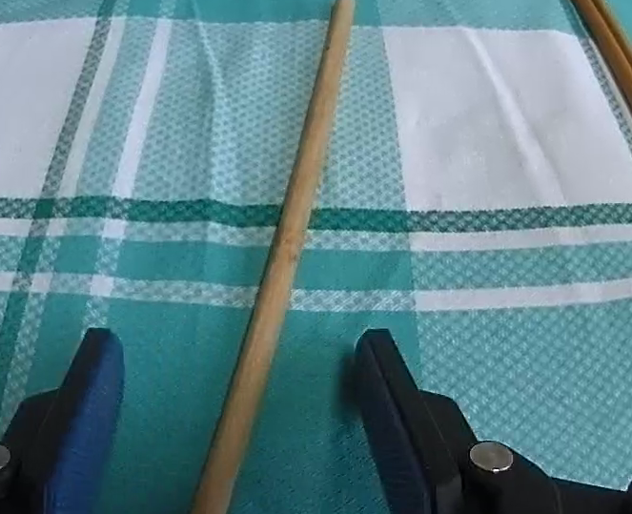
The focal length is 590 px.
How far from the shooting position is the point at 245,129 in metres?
0.160

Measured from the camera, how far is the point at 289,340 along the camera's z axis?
13.0 cm

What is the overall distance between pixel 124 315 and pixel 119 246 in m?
0.019

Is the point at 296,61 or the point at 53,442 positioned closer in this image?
the point at 53,442

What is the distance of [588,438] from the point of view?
0.121 metres

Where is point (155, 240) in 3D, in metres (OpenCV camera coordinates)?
(-0.039, -0.004, 0.141)

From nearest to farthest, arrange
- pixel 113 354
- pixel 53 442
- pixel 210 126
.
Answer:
1. pixel 53 442
2. pixel 113 354
3. pixel 210 126

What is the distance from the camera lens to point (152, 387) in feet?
0.402

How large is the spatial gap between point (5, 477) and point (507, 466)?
0.073m

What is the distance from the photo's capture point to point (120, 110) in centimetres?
16.1

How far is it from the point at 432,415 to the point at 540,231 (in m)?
0.074

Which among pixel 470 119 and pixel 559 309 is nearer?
pixel 559 309

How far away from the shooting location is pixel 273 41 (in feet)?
0.588

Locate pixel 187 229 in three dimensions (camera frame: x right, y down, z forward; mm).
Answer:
(-32, -7, 142)

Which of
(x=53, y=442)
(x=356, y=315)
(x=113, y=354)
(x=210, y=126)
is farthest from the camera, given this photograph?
(x=210, y=126)

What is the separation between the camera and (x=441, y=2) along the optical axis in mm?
194

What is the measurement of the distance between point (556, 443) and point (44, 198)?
141mm

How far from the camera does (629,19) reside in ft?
0.661

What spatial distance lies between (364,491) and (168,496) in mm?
40

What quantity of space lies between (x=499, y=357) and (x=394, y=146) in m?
0.064

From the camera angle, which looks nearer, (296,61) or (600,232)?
(600,232)

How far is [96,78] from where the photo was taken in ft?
0.548

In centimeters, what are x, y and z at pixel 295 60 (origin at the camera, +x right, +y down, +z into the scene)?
(-0.6, -6.0, 17.5)
